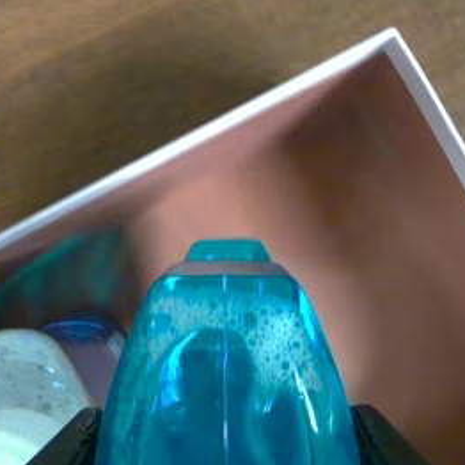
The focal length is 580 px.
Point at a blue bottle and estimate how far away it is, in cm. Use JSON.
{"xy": [226, 437], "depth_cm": 7.1}
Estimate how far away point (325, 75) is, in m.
0.180
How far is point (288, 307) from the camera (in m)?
0.083
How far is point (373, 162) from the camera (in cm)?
26.8
